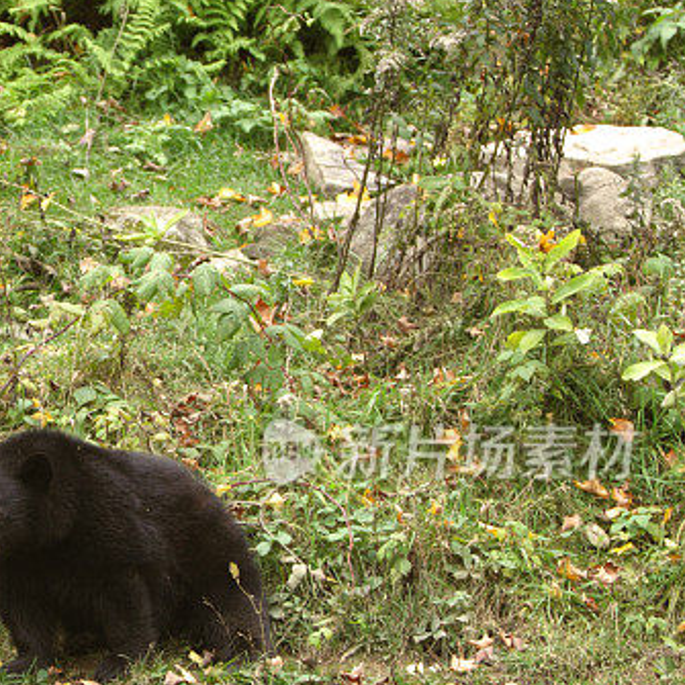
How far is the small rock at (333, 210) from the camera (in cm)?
1904.7
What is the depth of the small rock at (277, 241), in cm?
1917.2
